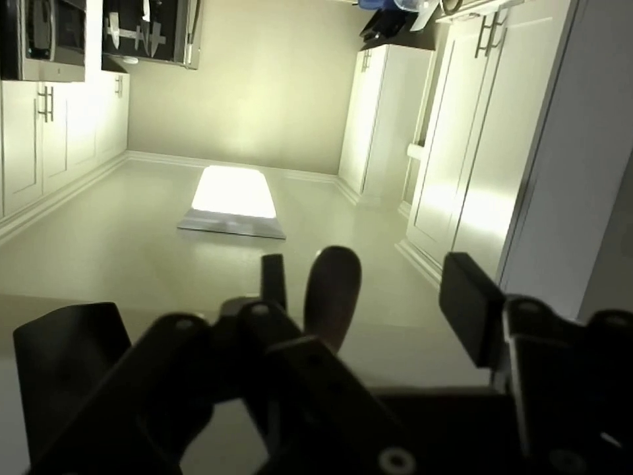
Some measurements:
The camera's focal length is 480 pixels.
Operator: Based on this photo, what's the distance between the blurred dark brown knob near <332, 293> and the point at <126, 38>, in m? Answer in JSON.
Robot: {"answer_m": 3.33}
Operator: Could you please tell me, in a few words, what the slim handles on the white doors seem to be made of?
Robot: Metal, it seems
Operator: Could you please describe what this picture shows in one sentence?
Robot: It shows what looks like a kitchen seen upside down, with white cabinets, a lit ceiling light and dark gripper parts in the foreground.
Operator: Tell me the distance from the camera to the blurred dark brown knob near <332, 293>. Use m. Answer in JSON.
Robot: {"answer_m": 0.15}
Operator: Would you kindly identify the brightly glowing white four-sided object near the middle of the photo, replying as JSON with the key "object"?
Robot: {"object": "ceiling light"}
